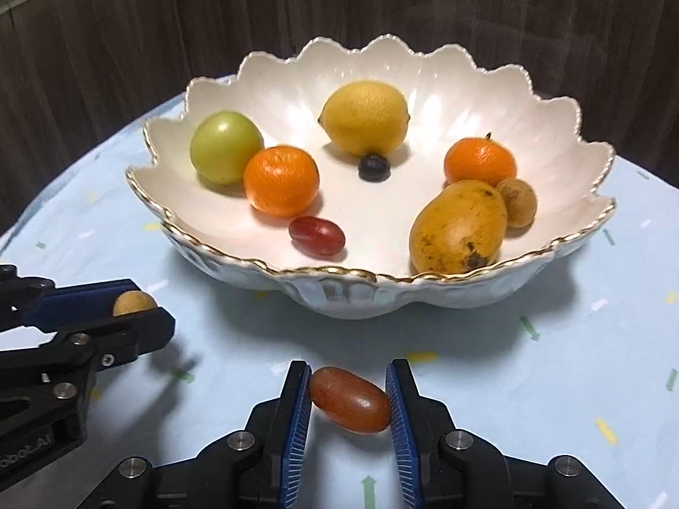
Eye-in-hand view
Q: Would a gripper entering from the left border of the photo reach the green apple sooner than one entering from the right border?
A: yes
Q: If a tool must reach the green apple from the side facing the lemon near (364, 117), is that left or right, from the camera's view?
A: right
